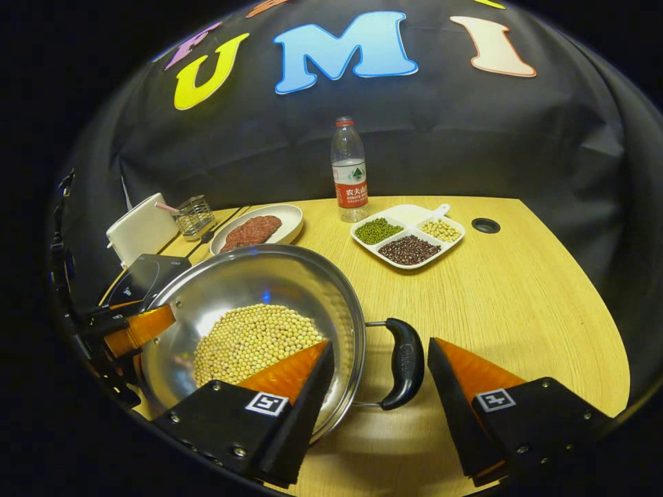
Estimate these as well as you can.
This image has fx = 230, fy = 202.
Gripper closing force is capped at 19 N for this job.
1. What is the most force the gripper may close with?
The gripper may close with at most 19 N.
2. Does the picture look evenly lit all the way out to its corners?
No, the corners fall off to black around the rounded wide-angle view.
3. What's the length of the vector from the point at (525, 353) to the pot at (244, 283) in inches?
13.2
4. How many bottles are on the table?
One
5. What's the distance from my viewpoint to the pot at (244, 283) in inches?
10.6
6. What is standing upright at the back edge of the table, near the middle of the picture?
A clear plastic bottle with a red cap
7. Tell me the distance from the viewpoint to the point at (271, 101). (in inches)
17.1
